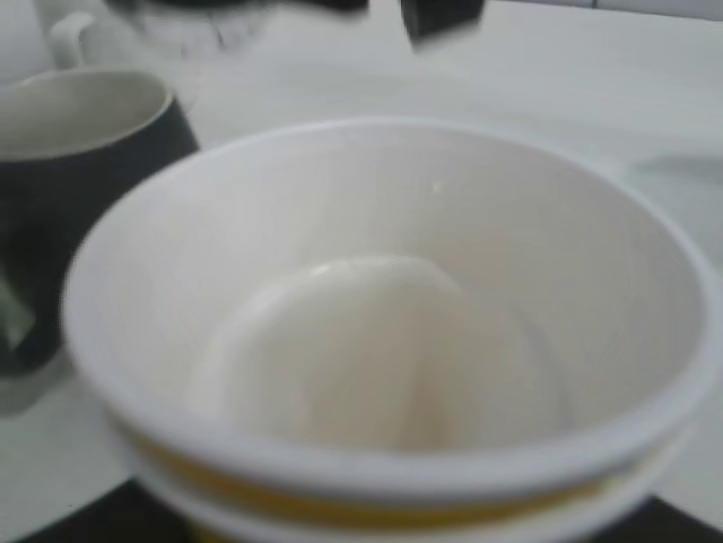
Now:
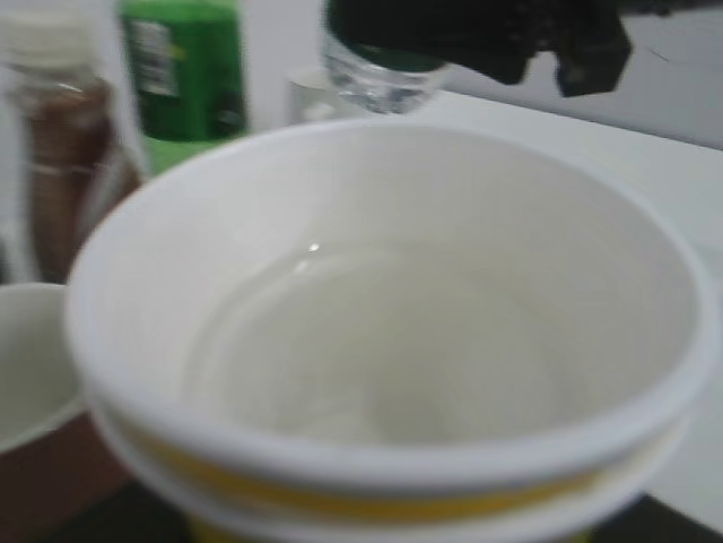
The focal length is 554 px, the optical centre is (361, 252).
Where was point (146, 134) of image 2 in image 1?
out of view
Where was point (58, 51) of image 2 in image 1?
out of view
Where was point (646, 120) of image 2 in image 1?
out of view
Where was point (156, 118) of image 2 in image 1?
out of view
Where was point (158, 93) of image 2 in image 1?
out of view
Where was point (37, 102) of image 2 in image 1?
out of view
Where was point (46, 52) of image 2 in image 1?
out of view
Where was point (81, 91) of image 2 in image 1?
out of view
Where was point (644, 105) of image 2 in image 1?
out of view
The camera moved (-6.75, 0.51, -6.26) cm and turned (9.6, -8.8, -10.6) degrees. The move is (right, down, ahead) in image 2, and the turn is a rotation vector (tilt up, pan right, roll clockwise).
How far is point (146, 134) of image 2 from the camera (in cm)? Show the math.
In image 1: out of view, so can't triangulate
Depth ~ 30.5 cm
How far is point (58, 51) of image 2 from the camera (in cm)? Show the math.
In image 1: out of view, so can't triangulate
Depth ~ 20.2 cm
